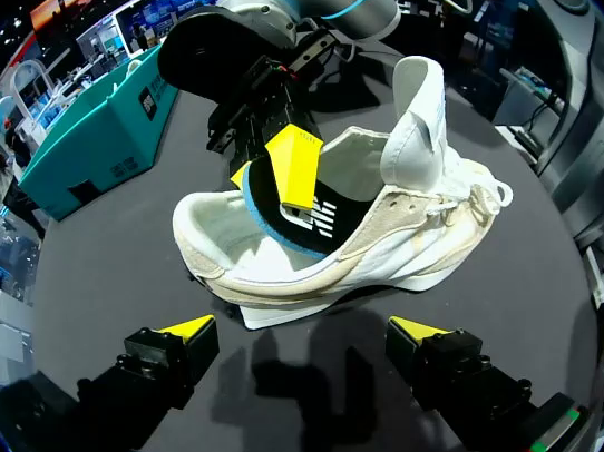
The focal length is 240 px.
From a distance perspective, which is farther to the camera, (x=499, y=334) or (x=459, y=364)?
(x=499, y=334)

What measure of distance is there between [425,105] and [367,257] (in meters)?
0.081

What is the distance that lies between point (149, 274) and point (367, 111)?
372 mm

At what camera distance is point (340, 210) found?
0.475 feet

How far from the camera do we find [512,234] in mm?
201

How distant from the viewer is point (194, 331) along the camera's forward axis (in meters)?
0.081

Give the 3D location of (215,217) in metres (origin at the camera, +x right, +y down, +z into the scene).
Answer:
(-0.051, -0.005, 0.134)

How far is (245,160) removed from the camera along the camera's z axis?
0.142m

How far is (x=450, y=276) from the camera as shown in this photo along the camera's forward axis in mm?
189

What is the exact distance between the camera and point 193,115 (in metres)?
0.380

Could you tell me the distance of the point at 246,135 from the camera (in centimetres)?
15.1

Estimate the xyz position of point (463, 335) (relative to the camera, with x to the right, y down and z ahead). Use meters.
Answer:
(0.058, 0.040, 0.064)

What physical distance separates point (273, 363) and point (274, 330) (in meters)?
0.029

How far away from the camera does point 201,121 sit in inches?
14.18

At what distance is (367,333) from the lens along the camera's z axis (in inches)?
6.92

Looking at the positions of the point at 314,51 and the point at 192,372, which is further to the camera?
the point at 314,51

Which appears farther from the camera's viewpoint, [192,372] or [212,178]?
[212,178]

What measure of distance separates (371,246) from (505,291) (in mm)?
191

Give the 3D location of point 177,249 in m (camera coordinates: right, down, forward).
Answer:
(-0.137, 0.025, 0.233)

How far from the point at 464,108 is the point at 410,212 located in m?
0.405

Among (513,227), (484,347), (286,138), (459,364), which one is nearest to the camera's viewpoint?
(459,364)

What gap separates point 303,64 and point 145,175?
30.7cm

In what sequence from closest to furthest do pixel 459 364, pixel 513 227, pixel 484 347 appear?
pixel 459 364 < pixel 484 347 < pixel 513 227
